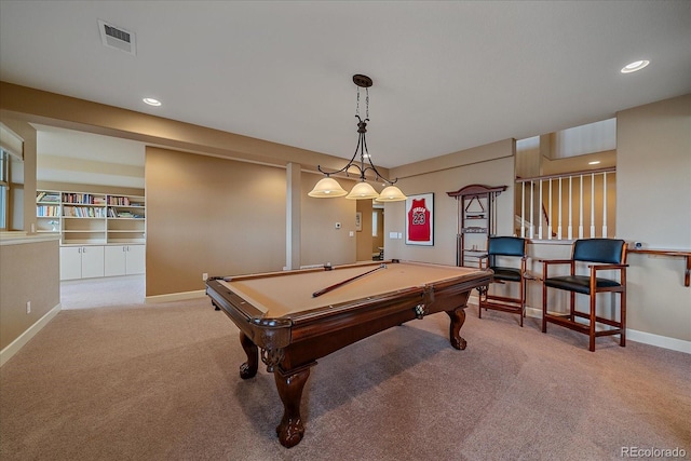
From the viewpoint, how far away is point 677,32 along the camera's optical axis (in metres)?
1.74

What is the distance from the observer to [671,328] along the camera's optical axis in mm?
2578

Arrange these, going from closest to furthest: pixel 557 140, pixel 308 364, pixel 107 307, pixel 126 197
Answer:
pixel 308 364
pixel 107 307
pixel 557 140
pixel 126 197

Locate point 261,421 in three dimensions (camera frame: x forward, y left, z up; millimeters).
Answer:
(1589, 517, -1180)

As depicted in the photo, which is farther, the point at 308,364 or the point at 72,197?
the point at 72,197

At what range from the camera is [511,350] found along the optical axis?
2.51 meters

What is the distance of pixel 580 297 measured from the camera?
3.15 meters

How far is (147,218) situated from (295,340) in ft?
13.3

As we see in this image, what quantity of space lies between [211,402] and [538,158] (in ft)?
18.2

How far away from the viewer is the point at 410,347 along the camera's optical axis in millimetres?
2592

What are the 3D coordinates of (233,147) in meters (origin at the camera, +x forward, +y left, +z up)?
(3.59, 1.56, 1.16)

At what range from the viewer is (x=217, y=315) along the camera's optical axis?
3.59 metres

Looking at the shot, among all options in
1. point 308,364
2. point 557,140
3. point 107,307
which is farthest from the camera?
point 557,140

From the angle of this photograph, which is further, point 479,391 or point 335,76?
point 335,76

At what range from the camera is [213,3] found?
5.11 feet

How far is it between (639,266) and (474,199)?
6.51 ft

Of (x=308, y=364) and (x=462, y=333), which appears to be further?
(x=462, y=333)

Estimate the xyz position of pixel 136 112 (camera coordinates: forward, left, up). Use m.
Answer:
(2.95, 2.40, 1.35)

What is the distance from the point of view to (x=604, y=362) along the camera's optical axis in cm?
230

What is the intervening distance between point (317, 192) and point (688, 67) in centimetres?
325

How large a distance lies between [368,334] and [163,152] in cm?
436

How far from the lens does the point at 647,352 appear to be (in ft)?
8.20

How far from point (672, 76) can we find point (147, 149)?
6159 mm
